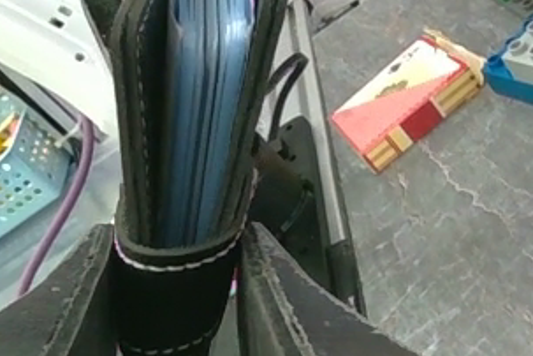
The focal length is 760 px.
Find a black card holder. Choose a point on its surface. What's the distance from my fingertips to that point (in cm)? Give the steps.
Where the fingertips would meet: pixel (176, 236), depth ≈ 15.0 cm
Black card holder: pixel (169, 281), depth ≈ 12.6 cm
Forward = object depth - fingertip depth = 12.6 - 15.0 = -2.4 cm
Right of the fingertips ≈ -0.1 cm
Down from the fingertips ≈ 0.5 cm
Distance = sqrt(forward^2 + right^2 + down^2) = sqrt((-2.4)^2 + (-0.1)^2 + 0.5^2) = 2.5 cm
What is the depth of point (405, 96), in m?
0.514
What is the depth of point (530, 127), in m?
0.444
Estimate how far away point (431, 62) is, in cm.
51.9
